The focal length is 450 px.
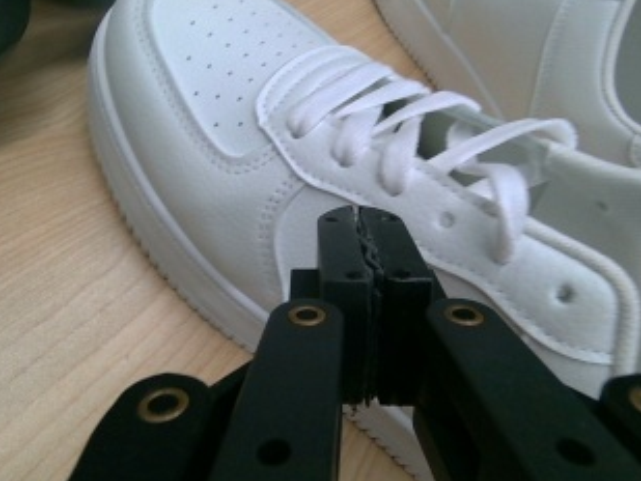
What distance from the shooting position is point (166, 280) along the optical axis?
16.3 centimetres

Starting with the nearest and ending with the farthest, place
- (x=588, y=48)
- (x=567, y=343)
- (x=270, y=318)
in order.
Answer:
(x=270, y=318)
(x=567, y=343)
(x=588, y=48)

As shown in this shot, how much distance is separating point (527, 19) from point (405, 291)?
8.33 inches

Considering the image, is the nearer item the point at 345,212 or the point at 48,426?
the point at 345,212

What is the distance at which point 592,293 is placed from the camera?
10.2cm

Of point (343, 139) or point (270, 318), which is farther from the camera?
point (343, 139)

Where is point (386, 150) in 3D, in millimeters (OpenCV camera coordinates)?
(18, -25, 125)

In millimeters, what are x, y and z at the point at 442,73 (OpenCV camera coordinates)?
(74, -102, 274)

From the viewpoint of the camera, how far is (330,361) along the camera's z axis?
0.063 m

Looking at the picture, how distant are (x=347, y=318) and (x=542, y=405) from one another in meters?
0.034

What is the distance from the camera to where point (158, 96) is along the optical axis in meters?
0.142

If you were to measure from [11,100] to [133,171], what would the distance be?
66 mm

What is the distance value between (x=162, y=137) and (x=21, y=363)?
0.082 m

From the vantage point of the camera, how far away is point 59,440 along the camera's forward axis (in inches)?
5.17

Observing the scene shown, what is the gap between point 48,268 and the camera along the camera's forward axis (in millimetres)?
149

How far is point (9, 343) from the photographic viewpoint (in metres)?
0.136

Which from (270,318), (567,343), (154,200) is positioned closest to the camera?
(270,318)

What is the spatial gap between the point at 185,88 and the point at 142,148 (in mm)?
24

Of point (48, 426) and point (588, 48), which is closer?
point (48, 426)

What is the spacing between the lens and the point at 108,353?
146mm

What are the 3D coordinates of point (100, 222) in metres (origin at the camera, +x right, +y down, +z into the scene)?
(-0.081, -0.006, 0.163)

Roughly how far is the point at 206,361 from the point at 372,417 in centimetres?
6.1

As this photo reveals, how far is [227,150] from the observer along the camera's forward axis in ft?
0.446
